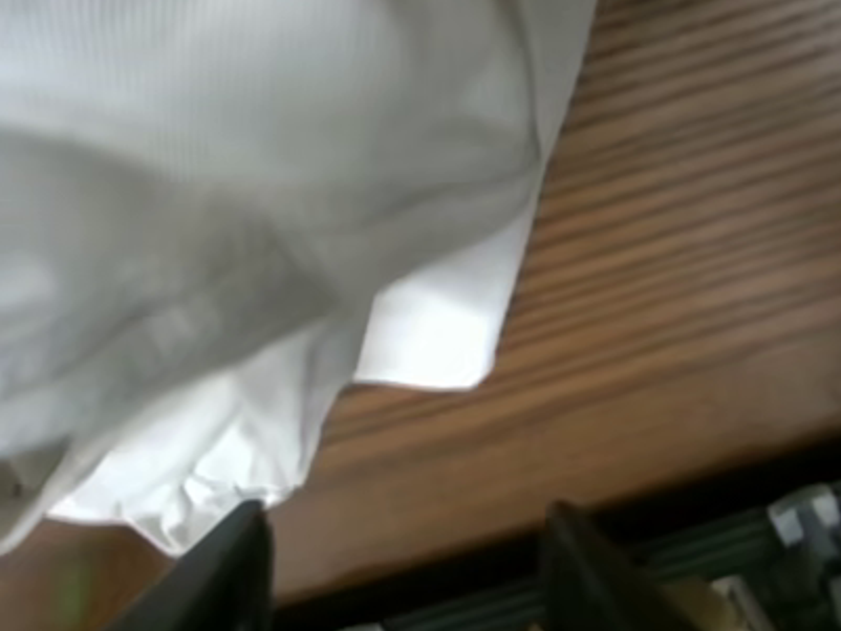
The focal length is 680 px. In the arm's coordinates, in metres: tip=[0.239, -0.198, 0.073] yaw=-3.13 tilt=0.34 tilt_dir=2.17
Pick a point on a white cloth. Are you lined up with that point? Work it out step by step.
White cloth: at (147, 143)
Going straight down, the gripper lands at: (341, 212)
Offset right in the picture ~ -0.038 m
Offset up in the picture ~ 0.019 m
Picture right, in the arm's axes = (cos(yaw), sin(yaw)) = (cos(-3.13), sin(-3.13)) = (-1.000, -0.012)
Picture up, in the arm's axes = (-sin(yaw), cos(yaw)) = (0.012, -1.000)
Move = offset right * picture right + offset up * picture up = -0.038 * (-1.000, -0.012) + 0.019 * (0.012, -1.000) = (0.038, -0.019) m
New position = tip + move = (0.239, -0.198) + (0.038, -0.019) = (0.277, -0.217) m
Distance to move = sqrt(0.038**2 + (-0.019)**2) = 0.042 m
Lined up (within 0.02 m)? 0.042 >= 0.02, so no
